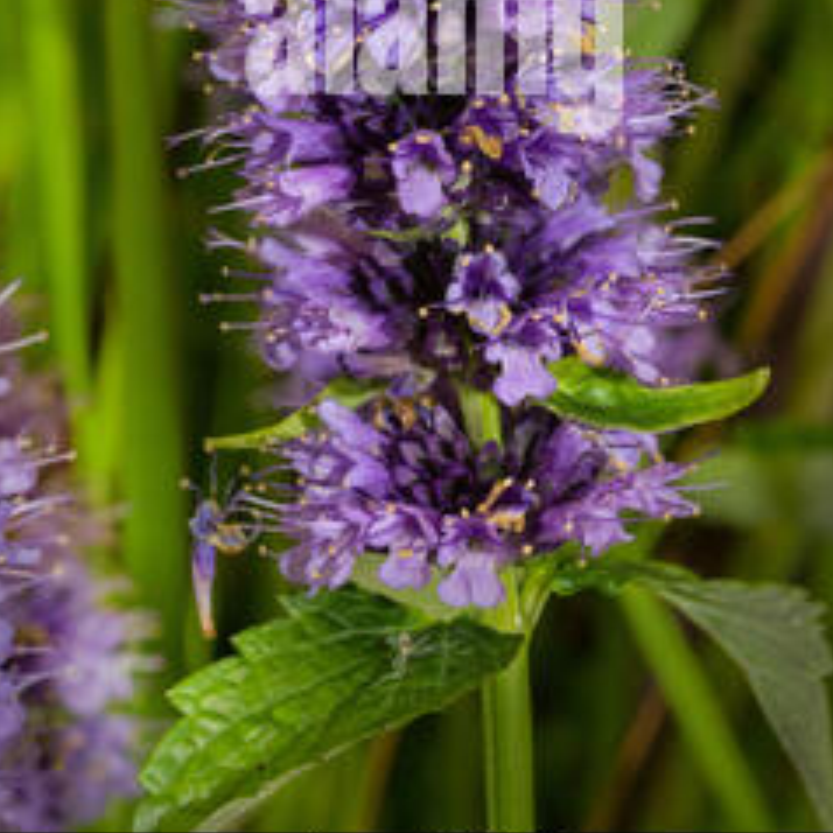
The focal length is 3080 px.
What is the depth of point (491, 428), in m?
0.263
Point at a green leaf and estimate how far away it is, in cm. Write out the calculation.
Pixel: (306, 701)
Opposite edges: (145, 782), (470, 621)
Size in pixels = sqrt((470 - 145)^2 + (782 - 621)^2) = 363 px
Physical size: about 3.0 cm
Depth = focal length * physical size / size in pixels = 3080 * 3.0 / 363 = 25.5 cm
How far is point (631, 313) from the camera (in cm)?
26.4
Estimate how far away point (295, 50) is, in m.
0.249
